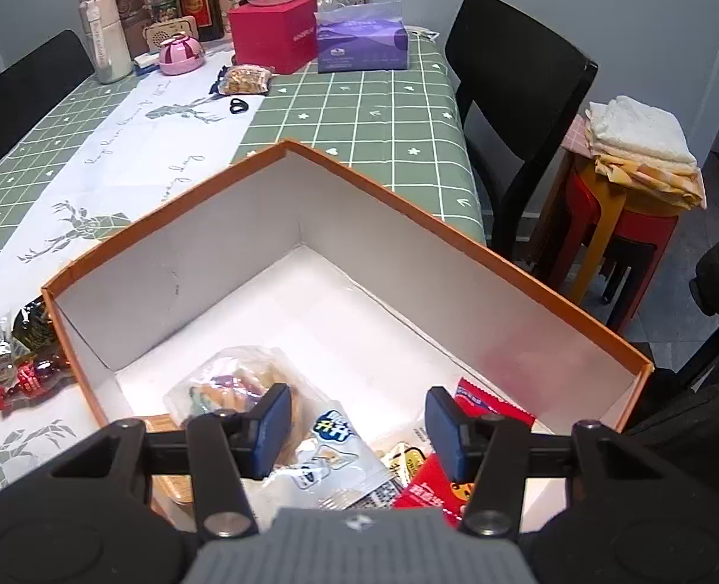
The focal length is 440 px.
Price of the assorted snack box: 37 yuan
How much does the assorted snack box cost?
37 yuan

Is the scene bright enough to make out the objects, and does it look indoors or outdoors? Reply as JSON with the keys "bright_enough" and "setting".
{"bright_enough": true, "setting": "indoors"}

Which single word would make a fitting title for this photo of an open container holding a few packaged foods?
Snacks

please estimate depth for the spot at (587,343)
It's roughly 8.4 inches from the lens.

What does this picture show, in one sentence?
A black gripper is held over an open white-lined box with orange edges that contains several packaged items, with a table covered in a green checked cloth behind it.

